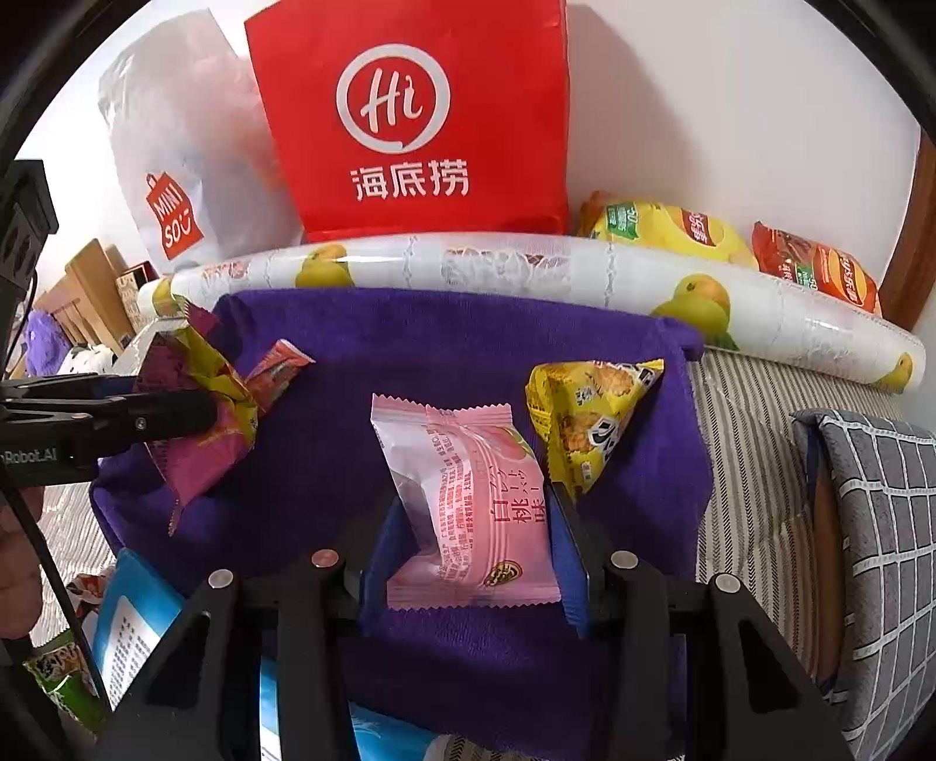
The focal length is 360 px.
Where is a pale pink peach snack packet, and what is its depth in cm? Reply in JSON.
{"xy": [468, 503], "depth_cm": 9.4}
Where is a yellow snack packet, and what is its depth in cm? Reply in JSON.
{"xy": [591, 422], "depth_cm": 13.4}
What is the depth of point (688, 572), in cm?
10.2
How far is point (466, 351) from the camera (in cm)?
21.5
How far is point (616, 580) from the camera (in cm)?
6.9
